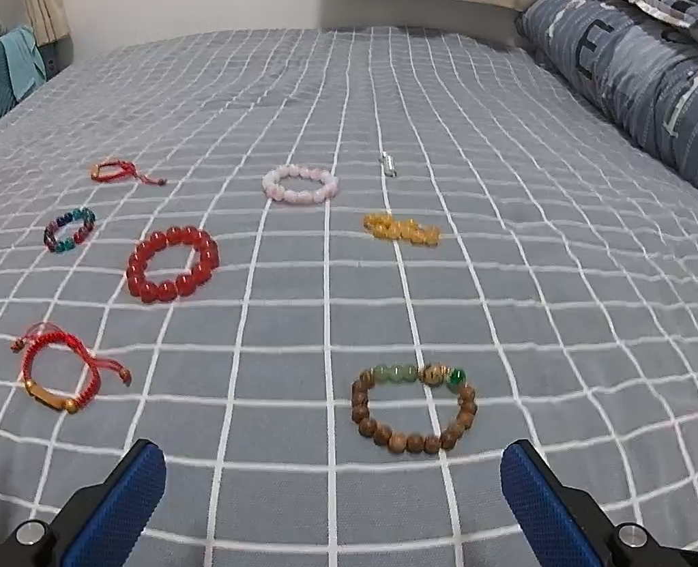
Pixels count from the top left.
- the spot at 401,505 depth value: 154 millimeters.
- the spot at 395,489 depth estimate: 159 millimeters.
- the spot at 578,21 distance from viewpoint: 752 millimeters.
- larger camera distance the spot at 619,496 or the spot at 525,86: The spot at 525,86.
